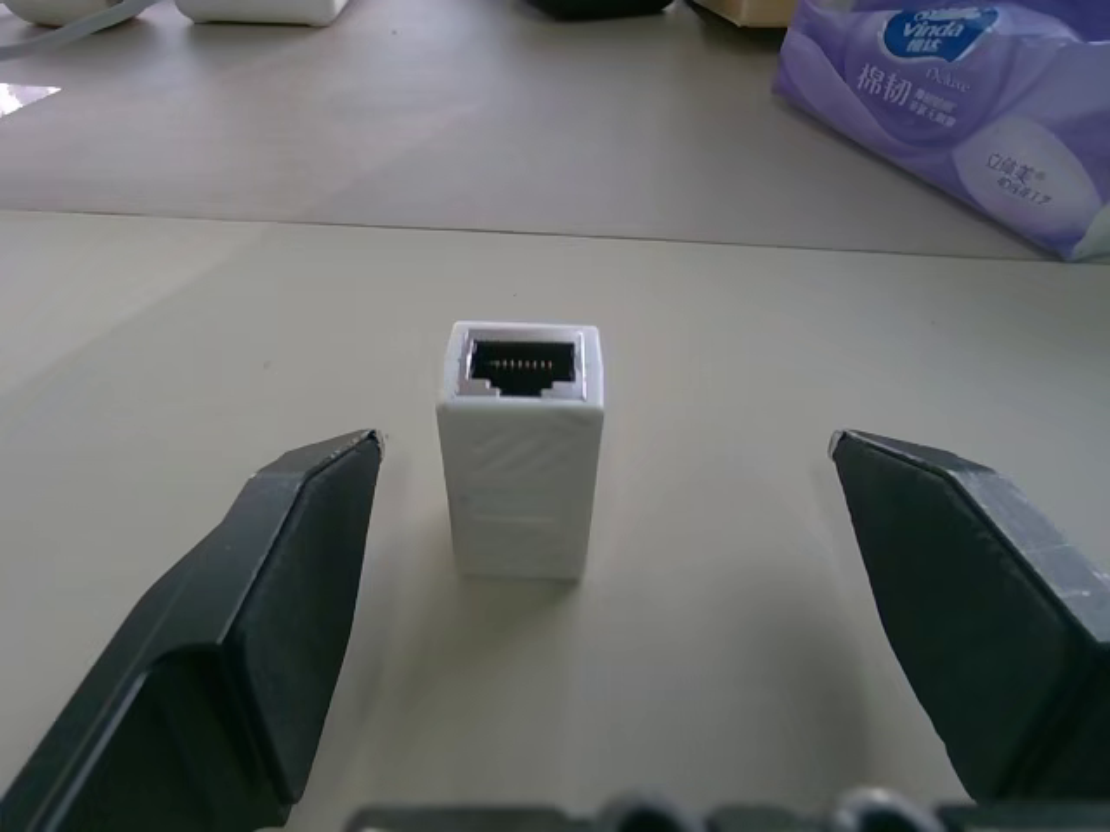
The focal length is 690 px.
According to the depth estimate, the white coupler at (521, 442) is 8.9 cm from the camera.
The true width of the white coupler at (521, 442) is 2.1 cm.
